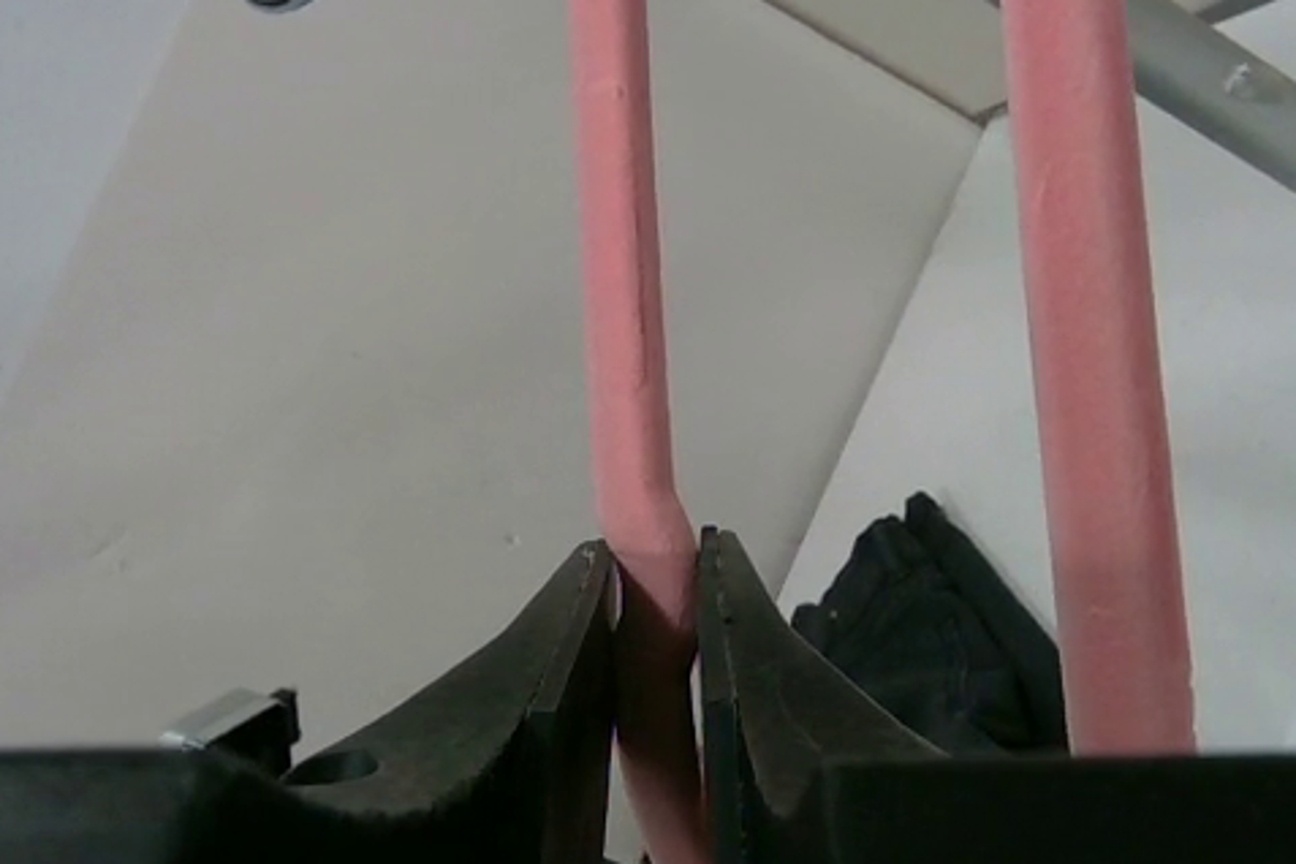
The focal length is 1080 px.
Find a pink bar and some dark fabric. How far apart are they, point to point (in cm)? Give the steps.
Pink bar: at (1069, 77), depth ~ 10.6 cm
Dark fabric: at (919, 620), depth ~ 57.2 cm
Difference in the image plane ~ 16.3 cm
Depth difference = 57.2 - 10.6 = 46.6 cm
Distance = sqrt(difference in the image plane**2 + depth difference**2) = sqrt(16.3**2 + 46.6**2) = 49.4 cm
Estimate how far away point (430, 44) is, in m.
0.791
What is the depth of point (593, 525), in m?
0.855
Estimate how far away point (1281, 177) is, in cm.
29.6
